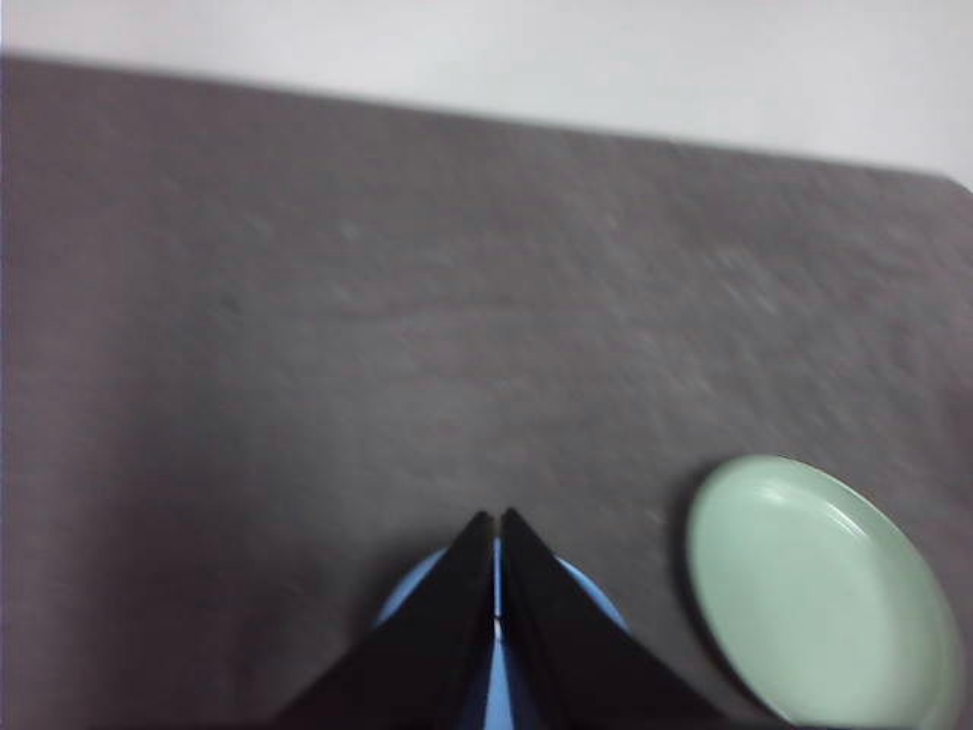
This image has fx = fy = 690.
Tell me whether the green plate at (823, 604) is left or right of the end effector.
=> right
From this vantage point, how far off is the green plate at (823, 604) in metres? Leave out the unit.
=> 0.477
